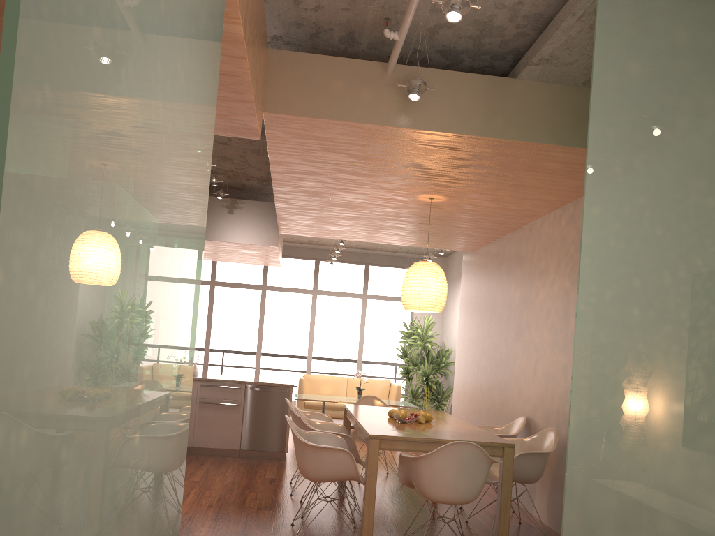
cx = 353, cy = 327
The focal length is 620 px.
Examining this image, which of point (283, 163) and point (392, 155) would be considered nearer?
point (392, 155)

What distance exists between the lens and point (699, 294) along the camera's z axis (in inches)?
115

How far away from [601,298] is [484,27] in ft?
6.37

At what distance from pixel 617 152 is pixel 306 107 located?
6.12ft

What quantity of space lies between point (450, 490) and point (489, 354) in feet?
11.3

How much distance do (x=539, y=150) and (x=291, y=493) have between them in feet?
11.8

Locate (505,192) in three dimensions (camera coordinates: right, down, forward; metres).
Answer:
(1.28, -1.14, 5.18)

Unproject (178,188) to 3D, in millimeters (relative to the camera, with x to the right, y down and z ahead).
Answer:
(-412, -330, 1454)

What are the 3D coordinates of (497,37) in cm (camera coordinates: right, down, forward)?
(90, -182, 385)

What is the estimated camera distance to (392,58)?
3.65 meters

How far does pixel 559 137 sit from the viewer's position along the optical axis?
3969mm

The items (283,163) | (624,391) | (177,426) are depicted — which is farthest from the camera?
(283,163)

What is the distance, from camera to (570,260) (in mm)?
5243

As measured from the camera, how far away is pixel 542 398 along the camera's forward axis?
5592 millimetres

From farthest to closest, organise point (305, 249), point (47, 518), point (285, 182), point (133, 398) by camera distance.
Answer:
1. point (305, 249)
2. point (285, 182)
3. point (133, 398)
4. point (47, 518)

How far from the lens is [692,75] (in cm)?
294

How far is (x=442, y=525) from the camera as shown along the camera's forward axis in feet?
16.5

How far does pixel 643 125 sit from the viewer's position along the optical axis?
9.54 ft

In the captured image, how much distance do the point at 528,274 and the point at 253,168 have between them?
340cm

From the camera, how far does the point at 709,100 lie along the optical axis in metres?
2.94

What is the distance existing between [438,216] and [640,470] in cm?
387

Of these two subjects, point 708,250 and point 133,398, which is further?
point 708,250

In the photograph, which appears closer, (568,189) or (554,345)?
(568,189)
